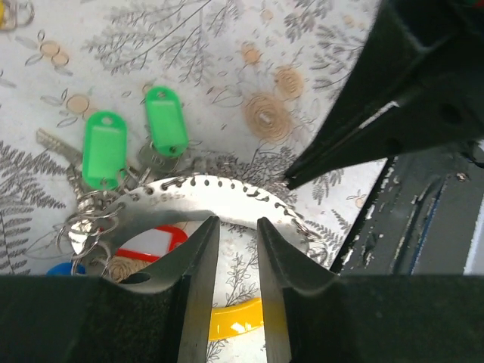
- Is the green-tagged key at (163, 107) positioned to the left or right of the gripper in this frame?
- left
- how far forward along the gripper's axis is the green-tagged key at (163, 107) relative to the finger tips
- 7.5 cm
